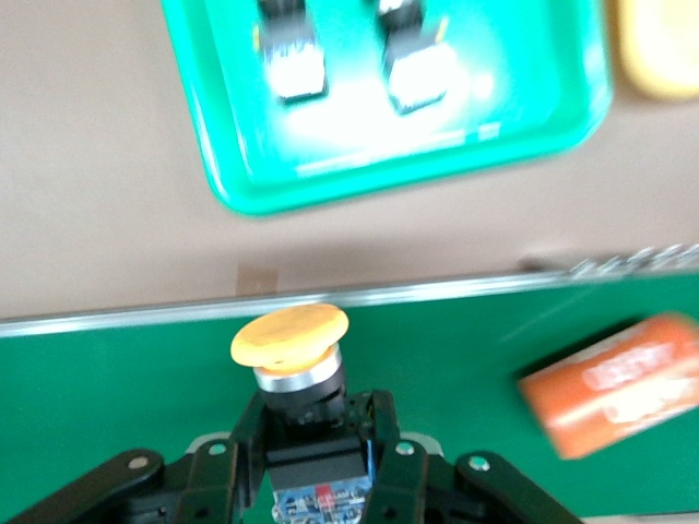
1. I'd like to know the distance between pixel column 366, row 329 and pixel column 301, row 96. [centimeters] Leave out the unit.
15.2
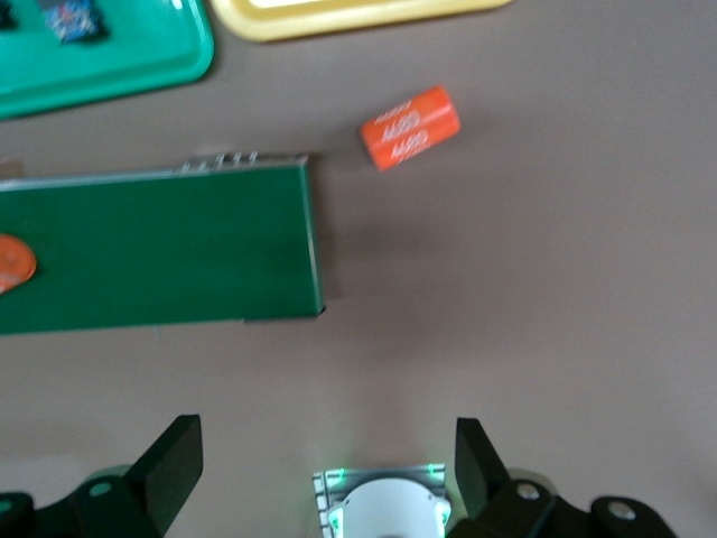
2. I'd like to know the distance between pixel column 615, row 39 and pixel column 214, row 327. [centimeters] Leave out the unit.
51.1
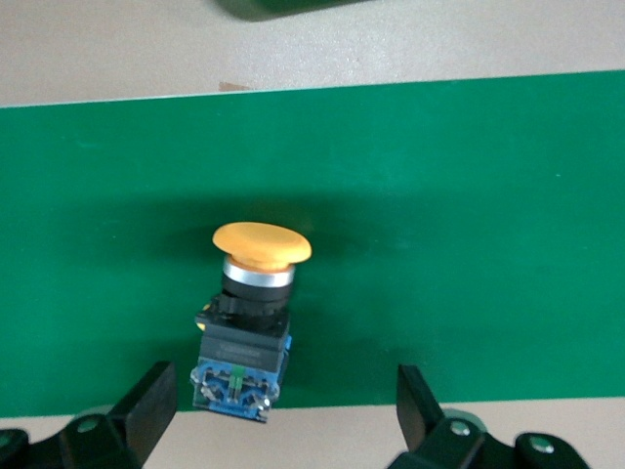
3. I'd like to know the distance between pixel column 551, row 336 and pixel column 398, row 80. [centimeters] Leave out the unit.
15.5
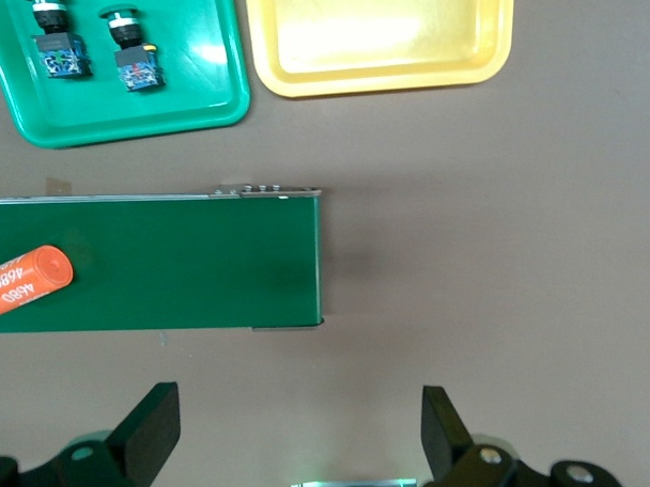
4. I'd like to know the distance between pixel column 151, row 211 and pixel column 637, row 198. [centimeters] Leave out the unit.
57.1
